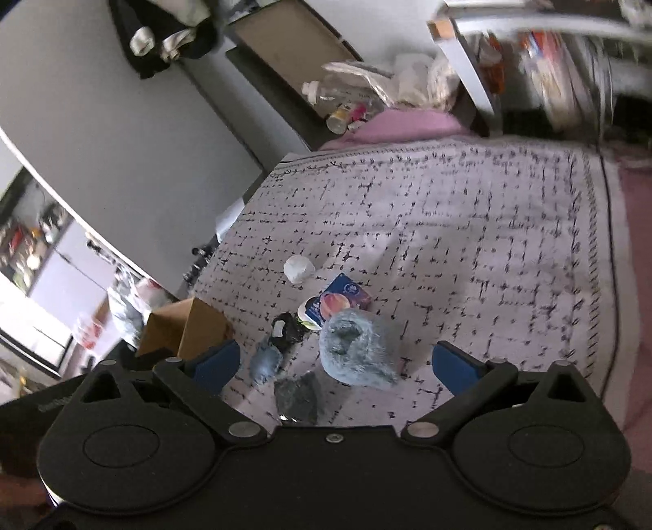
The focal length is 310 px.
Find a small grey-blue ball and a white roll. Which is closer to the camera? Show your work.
Small grey-blue ball: at (267, 361), depth: about 40.3 cm
White roll: at (298, 269), depth: about 46.6 cm
Depths: 40.3 < 46.6
Closer to the camera: small grey-blue ball
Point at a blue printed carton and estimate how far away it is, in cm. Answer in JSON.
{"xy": [342, 300], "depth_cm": 37.3}
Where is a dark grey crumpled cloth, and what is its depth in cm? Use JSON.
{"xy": [298, 394], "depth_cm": 32.8}
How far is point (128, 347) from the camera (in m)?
1.193
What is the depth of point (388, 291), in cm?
38.5
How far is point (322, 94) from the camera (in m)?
0.721
